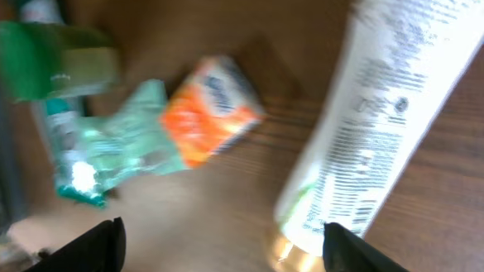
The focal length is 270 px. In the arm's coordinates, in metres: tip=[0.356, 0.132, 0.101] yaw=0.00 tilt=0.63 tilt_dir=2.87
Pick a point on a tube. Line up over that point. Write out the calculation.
Tube: pixel (413, 43)
Spot straight below the gripper: (287, 176)
Offset right in the picture ≈ 0.046 m
Offset up in the picture ≈ 0.069 m
Picture right, in the arm's axes = (cos(yaw), sin(yaw)) = (cos(0.00), sin(0.00)) = (1.000, 0.000)
Picture up, in the arm's axes = (-sin(yaw), cos(yaw)) = (0.000, 1.000)
Move = offset right × picture right + offset up × picture up = 0.046 × (1.000, 0.000) + 0.069 × (0.000, 1.000) = (0.046, 0.069) m
Goal = tip + move = (0.356, 0.132) + (0.046, 0.069) = (0.402, 0.201) m
Distance to move = √(0.046² + 0.069²) = 0.083 m
Already lined up (within 0.02 m)? 0.083 ≥ 0.02, so no
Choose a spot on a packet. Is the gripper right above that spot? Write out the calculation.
Packet: pixel (214, 110)
Spot straight below the gripper: (287, 176)
Offset right in the picture ≈ -0.061 m
Offset up in the picture ≈ 0.028 m
Picture right, in the arm's axes = (cos(yaw), sin(yaw)) = (cos(0.00), sin(0.00)) = (1.000, 0.000)
Picture up, in the arm's axes = (-sin(yaw), cos(yaw)) = (0.000, 1.000)
Move = offset right × picture right + offset up × picture up = -0.061 × (1.000, 0.000) + 0.028 × (0.000, 1.000) = (-0.061, 0.028) m
Goal = tip + move = (0.356, 0.132) + (-0.061, 0.028) = (0.295, 0.160) m
Distance to move = √((-0.061)² + 0.028²) = 0.067 m
Lined up (within 0.02 m)? 0.067 ≥ 0.02, so no
